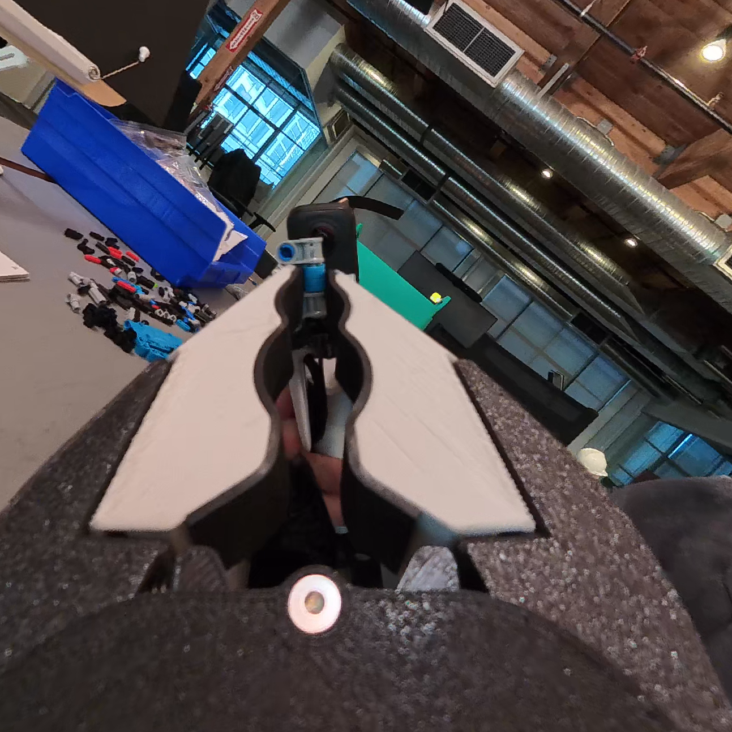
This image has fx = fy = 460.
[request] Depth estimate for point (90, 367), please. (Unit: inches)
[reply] 10.7 in
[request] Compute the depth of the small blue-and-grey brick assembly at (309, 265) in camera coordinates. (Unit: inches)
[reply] 5.1 in
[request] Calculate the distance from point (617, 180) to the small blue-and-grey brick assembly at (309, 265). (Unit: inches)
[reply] 160.2 in
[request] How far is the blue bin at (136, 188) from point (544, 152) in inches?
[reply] 152.5 in
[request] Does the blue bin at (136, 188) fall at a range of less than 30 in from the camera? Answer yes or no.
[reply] Yes
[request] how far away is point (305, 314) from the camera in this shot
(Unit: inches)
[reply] 5.2 in
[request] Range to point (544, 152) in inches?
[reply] 142.6 in
